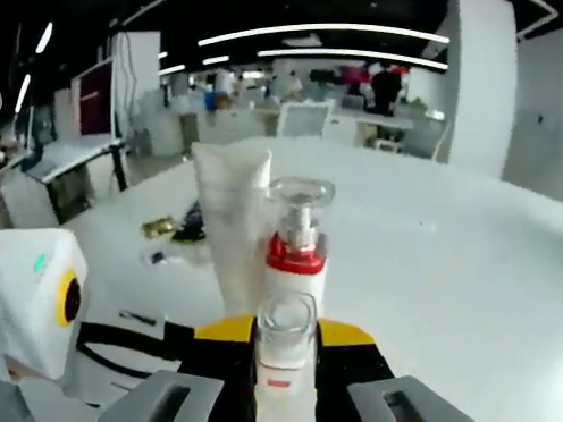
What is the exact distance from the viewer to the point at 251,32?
11.268 ft

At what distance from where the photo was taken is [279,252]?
0.148m

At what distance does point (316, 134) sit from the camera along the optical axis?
1.900m

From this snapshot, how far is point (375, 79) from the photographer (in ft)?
10.715

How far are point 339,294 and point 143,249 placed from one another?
307 mm

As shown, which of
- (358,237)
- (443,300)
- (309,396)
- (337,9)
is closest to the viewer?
(309,396)

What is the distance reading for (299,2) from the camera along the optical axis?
2.810 m

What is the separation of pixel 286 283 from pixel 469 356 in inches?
9.10

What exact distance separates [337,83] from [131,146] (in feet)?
12.044

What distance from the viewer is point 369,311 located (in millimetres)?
246

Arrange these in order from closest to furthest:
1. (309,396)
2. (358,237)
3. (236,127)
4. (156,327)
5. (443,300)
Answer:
(156,327) → (309,396) → (443,300) → (358,237) → (236,127)

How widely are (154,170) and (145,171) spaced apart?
143 mm

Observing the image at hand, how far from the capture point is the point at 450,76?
1.999m

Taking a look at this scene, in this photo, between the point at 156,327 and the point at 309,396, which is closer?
the point at 156,327

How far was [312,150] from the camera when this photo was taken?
88.1 cm

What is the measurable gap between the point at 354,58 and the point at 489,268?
4104 millimetres

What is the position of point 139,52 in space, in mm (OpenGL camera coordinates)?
(-2445, 2664, -2889)

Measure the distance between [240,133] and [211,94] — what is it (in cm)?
72.7

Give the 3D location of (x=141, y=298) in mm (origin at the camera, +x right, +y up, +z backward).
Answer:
(-179, -112, -255)

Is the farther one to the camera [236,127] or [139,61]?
[139,61]

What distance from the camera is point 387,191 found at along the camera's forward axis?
551 mm

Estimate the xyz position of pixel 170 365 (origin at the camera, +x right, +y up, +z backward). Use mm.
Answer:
(-109, -151, -181)

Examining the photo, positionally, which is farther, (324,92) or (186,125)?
(324,92)
